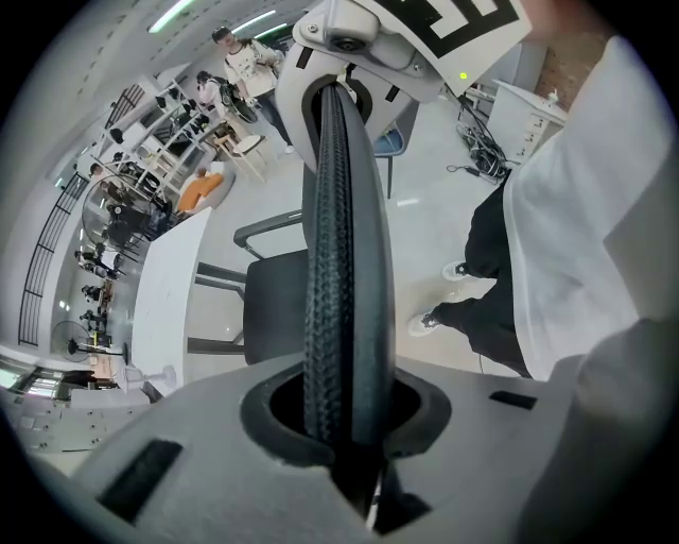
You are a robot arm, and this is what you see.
<question>If you measured straight from the point at <236, 305> to the point at <220, 168> with a ruler, what would you get in cm? Digits only.</question>
<answer>202.1</answer>
<question>If you measured straight from the point at <232, 303> to the point at <214, 177> with a ruler, what would you get in cm? Digits only.</question>
<answer>177.2</answer>
<question>If you measured straight from the point at <413, 196> to the point at <405, 271> with a ruler, what would you get in cm? Digits only.</question>
<answer>65.9</answer>
<question>Under 300cm from the camera, the point at <214, 177>? Return a boolean.</question>
<answer>True</answer>
<question>Please report the distance between the lens and the point at <236, 305>. Answer in cm. Digits only.</question>
<answer>119.4</answer>
<question>What depth does the camera see the point at <413, 196> at in cm? Digits only.</question>
<answer>117.3</answer>
<question>Which is further off, the point at <405, 271> or the point at <220, 168>?</question>
<answer>point at <220, 168></answer>
